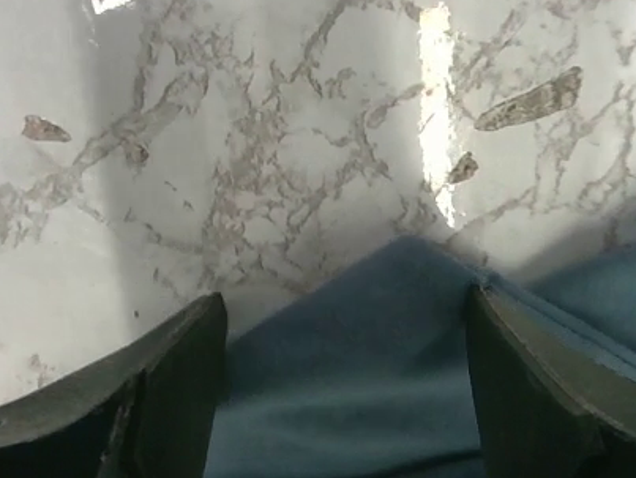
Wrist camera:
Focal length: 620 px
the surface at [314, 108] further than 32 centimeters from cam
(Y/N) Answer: N
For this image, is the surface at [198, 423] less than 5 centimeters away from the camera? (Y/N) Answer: N
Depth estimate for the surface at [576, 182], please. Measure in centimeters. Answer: Its depth is about 14.9 centimeters.
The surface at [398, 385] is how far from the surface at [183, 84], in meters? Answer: Somewhere around 0.086 meters.
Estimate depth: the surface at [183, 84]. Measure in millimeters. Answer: Roughly 129 millimeters.
